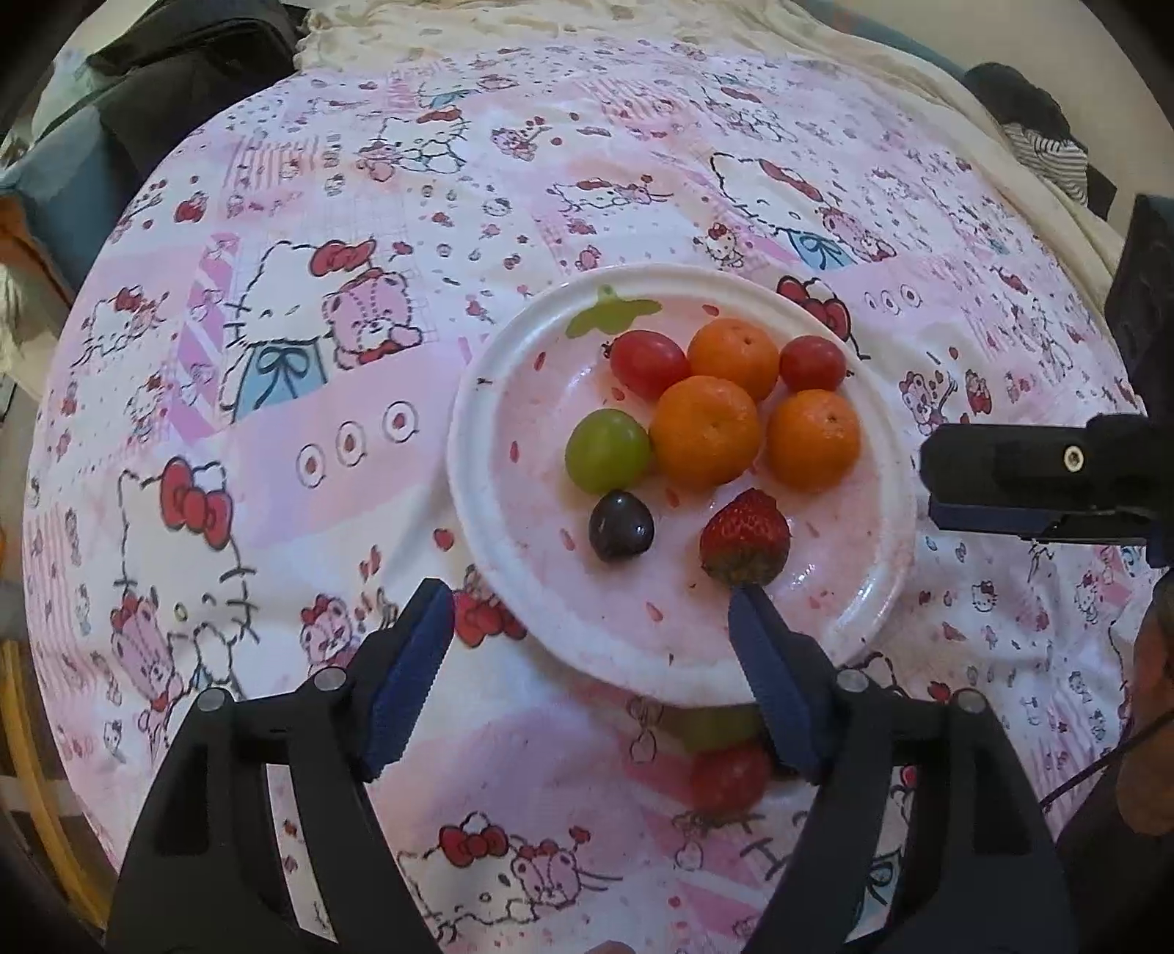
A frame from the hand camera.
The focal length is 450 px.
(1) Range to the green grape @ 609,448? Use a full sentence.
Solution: From where the picture was taken, the green grape @ 609,448 is about 165 millimeters away.
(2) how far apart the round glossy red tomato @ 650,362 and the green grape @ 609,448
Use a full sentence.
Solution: In the real scene, the round glossy red tomato @ 650,362 and the green grape @ 609,448 are separated by 48 millimeters, point to point.
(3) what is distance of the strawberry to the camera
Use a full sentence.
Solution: Looking through the camera, the strawberry is about 149 millimeters away.
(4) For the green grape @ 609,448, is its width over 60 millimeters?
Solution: no
